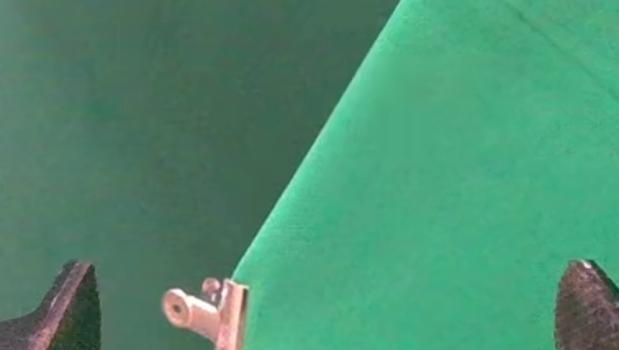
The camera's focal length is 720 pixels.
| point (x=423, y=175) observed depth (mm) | 337 |
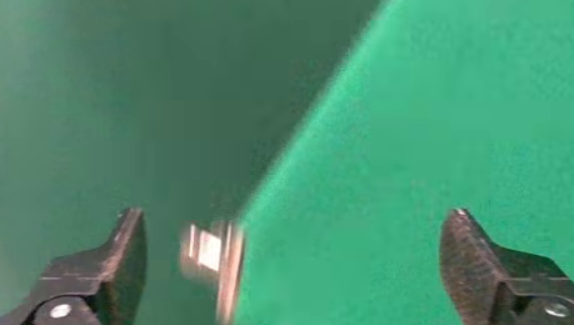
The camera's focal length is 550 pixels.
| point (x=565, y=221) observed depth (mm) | 274 |
